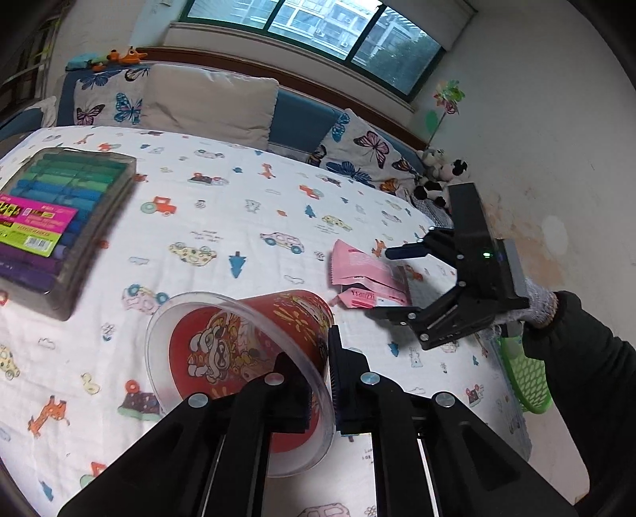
[request] Is the wrappers near (x=366, y=271) more remote from the camera than the point at (x=230, y=111)? Reply YES or NO.
[reply] NO
[request] Is the point at (x=138, y=295) more remote from the camera than the bed near (x=238, y=222)? Reply YES or NO.
[reply] NO
[request] Is the point at (x=184, y=113) more remote from the camera than the point at (x=280, y=227)? Reply YES or NO.
[reply] YES
[request] Is the point at (x=261, y=75) more remote from the camera than the point at (x=169, y=380)? Reply YES or NO.
[reply] YES
[request] Compute the depth of the point at (x=240, y=399) in camera coordinates. Give it in cm. Round it.
[reply] 7
